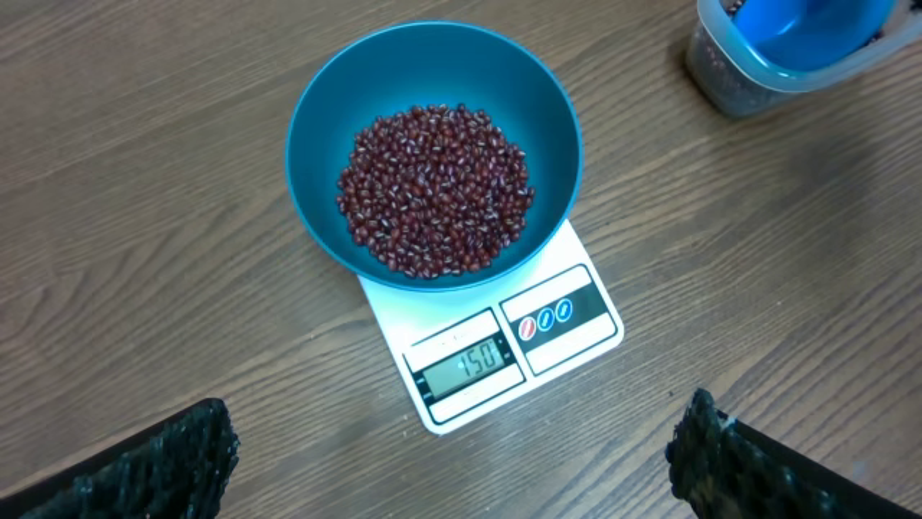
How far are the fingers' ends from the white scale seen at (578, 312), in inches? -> It's 9.7in.
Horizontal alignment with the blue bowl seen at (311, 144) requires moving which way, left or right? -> I'm going with left.
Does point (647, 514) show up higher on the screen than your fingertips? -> No.
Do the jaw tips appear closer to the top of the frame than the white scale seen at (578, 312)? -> No.
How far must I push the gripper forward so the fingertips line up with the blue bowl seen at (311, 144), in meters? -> I'd say 0.218m.
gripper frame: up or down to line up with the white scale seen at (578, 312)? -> Move the gripper down.
